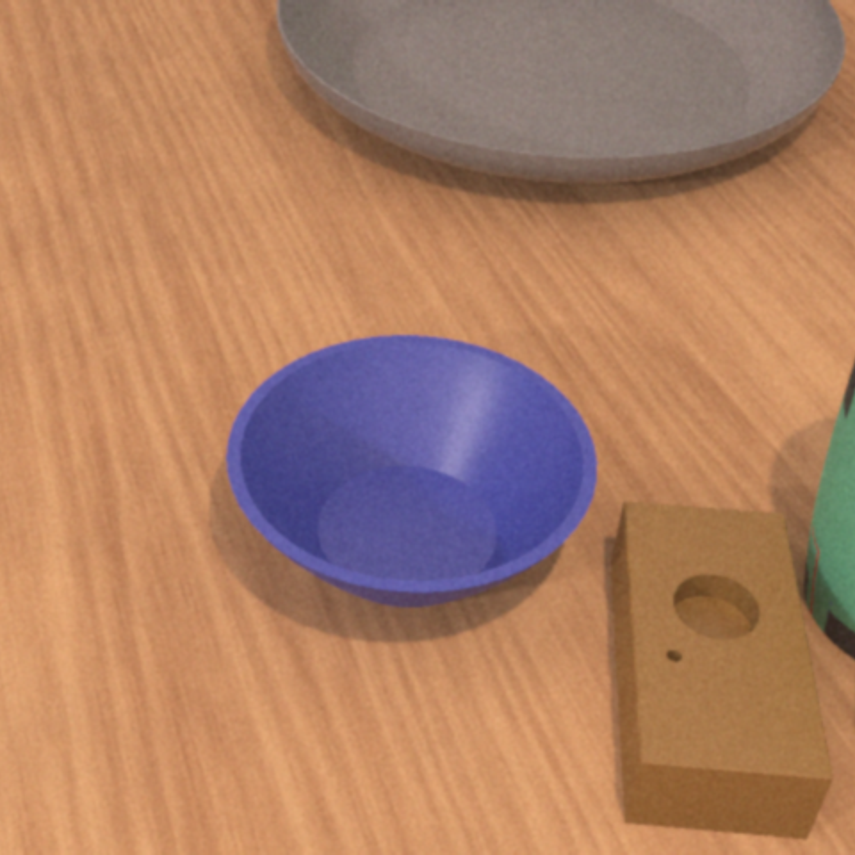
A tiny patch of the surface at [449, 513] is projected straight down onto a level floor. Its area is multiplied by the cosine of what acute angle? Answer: around 0 degrees
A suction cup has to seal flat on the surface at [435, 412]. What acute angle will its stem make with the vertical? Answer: around 54 degrees
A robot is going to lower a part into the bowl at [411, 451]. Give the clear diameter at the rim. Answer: around 0.101 m
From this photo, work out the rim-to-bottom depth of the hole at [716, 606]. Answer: around 0.010 m
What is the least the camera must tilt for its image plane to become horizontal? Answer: around 47 degrees
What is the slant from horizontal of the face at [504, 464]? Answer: around 53 degrees
